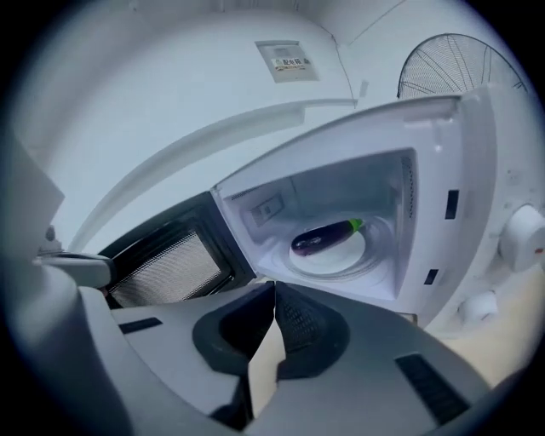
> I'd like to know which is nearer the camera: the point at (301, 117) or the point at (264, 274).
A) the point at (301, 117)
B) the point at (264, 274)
B)
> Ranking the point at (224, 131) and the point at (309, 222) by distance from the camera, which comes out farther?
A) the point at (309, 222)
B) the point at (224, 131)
B)
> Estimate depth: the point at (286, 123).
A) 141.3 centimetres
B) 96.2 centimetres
B)
